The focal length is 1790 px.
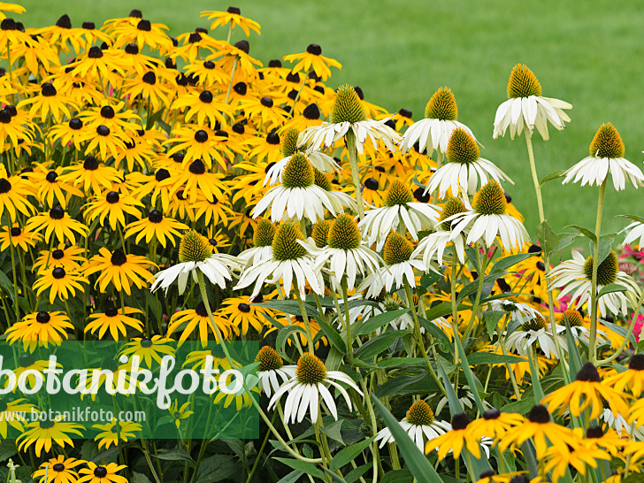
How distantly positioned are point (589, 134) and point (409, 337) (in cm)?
839

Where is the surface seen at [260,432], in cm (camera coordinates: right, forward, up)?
(-18, 518, -55)

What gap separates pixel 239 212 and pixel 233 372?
1355mm

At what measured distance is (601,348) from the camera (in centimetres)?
529

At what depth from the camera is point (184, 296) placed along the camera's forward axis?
5586 millimetres

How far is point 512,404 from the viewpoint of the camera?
424 centimetres

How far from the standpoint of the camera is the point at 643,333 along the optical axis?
14.0 ft

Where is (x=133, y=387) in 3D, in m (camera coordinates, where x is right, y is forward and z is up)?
(-0.51, 4.82, -0.39)

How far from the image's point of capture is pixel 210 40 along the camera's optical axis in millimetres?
6362

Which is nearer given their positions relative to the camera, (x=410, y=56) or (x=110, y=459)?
(x=110, y=459)

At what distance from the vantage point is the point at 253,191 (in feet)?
16.8

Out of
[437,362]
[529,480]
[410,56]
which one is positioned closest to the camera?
[529,480]

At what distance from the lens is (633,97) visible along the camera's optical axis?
14069 millimetres

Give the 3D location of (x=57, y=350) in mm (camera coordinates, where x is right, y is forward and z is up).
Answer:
(-750, 5091, -309)

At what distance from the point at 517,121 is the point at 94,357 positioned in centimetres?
165

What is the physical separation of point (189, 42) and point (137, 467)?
6.00ft

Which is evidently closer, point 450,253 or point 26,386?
point 450,253

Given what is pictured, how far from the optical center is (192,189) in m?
5.08

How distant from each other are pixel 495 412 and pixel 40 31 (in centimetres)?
359

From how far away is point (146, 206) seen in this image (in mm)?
5643

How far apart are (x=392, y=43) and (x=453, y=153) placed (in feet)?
40.7

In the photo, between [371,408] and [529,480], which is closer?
[529,480]

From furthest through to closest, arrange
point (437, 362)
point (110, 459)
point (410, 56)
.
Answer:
point (410, 56)
point (110, 459)
point (437, 362)
